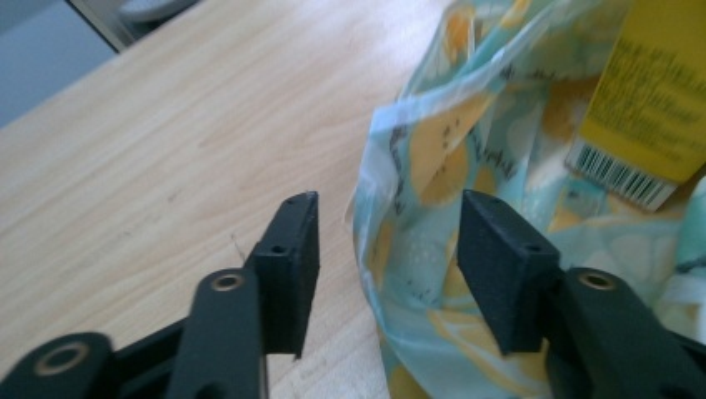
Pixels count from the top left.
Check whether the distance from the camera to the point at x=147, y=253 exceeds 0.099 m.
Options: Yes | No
Yes
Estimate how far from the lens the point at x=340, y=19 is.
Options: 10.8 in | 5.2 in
10.8 in
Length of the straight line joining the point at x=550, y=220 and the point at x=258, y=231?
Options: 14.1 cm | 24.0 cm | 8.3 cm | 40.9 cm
14.1 cm
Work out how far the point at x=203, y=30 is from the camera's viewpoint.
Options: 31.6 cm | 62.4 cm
31.6 cm
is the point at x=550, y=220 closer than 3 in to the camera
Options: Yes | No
No
